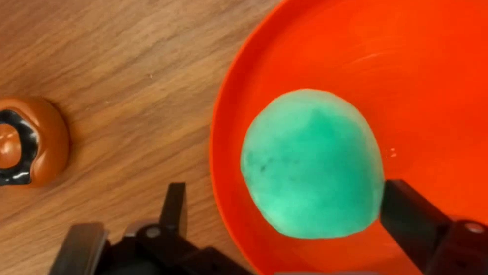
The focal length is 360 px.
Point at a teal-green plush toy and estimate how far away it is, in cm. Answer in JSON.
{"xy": [315, 175], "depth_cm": 15.0}
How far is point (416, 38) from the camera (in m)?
0.183
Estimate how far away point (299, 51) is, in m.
0.196
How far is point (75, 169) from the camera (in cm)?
24.5
